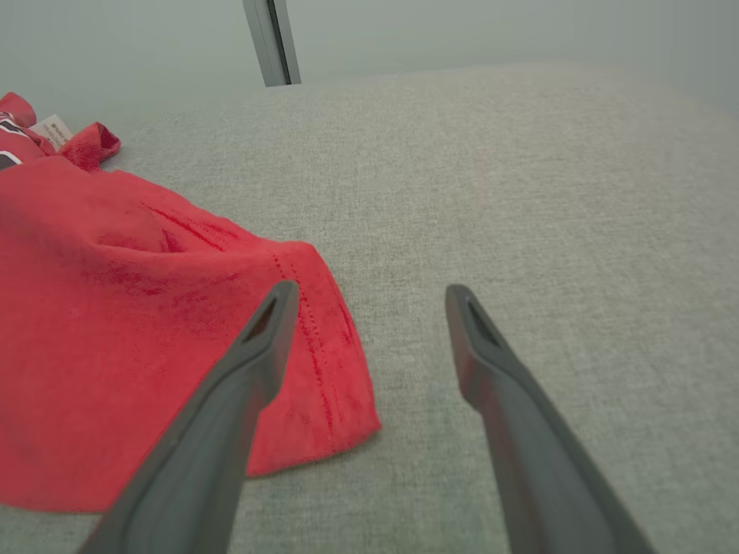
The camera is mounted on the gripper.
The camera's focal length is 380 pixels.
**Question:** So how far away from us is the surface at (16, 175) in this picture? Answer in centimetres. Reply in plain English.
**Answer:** In camera coordinates, the surface at (16, 175) has a depth of 15.0 centimetres.

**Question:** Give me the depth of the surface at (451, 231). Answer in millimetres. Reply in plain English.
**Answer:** Seen from the camera, the surface at (451, 231) lies at a depth of 185 millimetres.

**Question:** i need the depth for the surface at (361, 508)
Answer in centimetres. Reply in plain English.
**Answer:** Looking through the camera, the surface at (361, 508) is about 11.4 centimetres away.

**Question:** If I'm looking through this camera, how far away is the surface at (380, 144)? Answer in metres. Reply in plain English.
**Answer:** In camera coordinates, the surface at (380, 144) has a depth of 0.247 metres.

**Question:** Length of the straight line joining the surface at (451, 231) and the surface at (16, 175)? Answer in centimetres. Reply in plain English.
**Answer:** The vector from the surface at (451, 231) to the surface at (16, 175) has a length of 18.9 centimetres.

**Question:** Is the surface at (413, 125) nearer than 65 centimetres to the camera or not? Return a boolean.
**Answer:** True

